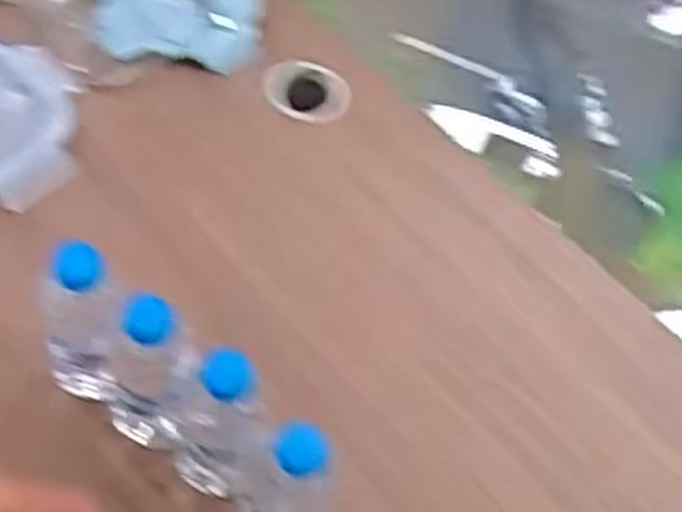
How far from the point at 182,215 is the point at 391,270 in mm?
184

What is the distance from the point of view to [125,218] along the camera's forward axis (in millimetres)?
851

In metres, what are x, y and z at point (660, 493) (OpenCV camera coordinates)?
(0.257, 0.191, 0.821)

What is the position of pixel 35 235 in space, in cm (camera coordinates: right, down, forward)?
(-24.2, -1.6, 78.2)

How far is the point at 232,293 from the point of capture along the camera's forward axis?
2.692 ft

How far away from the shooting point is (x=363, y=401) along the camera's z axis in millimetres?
787

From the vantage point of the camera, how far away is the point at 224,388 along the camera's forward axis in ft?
1.998

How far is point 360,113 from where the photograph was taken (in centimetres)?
93.6

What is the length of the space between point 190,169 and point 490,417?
1.074 ft

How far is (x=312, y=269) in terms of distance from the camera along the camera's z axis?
842 millimetres

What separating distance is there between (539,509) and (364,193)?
29.8 centimetres

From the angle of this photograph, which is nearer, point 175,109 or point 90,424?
point 90,424

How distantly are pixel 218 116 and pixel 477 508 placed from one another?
1.326ft

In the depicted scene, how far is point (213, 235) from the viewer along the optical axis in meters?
0.842

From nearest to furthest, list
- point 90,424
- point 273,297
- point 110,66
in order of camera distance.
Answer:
point 90,424, point 273,297, point 110,66

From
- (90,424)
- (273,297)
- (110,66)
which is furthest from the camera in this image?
(110,66)

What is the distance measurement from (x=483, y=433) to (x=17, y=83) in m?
0.484

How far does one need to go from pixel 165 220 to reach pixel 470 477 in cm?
32.9

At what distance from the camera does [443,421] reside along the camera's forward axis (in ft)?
2.614

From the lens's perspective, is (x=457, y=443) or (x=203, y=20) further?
(x=203, y=20)

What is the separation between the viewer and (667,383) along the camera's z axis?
86.5cm

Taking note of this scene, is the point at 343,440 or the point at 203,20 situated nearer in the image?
the point at 343,440

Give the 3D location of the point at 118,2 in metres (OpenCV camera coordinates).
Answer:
(-0.207, -0.237, 0.932)
